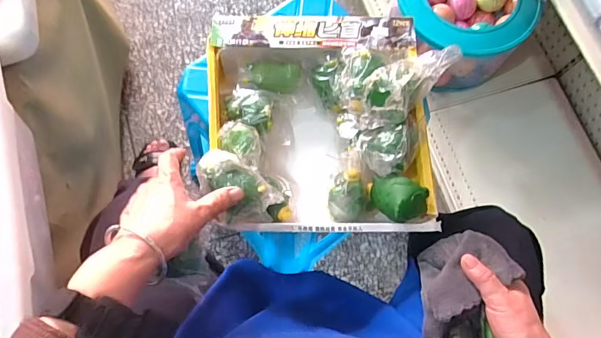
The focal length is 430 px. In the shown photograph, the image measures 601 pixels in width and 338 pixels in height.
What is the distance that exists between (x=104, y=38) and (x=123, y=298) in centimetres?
81.5

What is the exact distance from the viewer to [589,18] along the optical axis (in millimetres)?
548

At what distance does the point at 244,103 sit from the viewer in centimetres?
56.6

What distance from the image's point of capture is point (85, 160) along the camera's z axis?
2.444 feet

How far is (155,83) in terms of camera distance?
1160 mm

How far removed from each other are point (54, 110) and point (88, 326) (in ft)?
1.634

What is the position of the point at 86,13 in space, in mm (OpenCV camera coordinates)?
(-455, -331, 903)

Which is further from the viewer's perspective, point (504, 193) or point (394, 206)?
point (504, 193)

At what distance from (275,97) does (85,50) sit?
499 mm

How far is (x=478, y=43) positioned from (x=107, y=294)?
34.05 inches

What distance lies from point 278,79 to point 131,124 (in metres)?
0.654

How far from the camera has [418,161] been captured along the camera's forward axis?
54.2 cm

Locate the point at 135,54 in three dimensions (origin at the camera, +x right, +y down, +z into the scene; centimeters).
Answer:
(-46.0, -31.8, 118.3)

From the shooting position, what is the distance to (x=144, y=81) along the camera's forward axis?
1157mm

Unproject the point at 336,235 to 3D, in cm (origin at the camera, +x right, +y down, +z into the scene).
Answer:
(7.5, 13.9, 89.6)

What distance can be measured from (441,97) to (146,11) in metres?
0.862

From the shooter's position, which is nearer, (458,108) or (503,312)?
(503,312)

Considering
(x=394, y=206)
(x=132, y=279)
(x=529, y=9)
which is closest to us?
(x=132, y=279)

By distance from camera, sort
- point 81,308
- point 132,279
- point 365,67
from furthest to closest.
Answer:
point 365,67 → point 132,279 → point 81,308

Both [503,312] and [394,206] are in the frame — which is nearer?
[503,312]

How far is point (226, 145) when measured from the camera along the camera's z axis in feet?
1.695

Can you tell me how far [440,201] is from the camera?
96.6 centimetres

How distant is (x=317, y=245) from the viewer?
882 mm
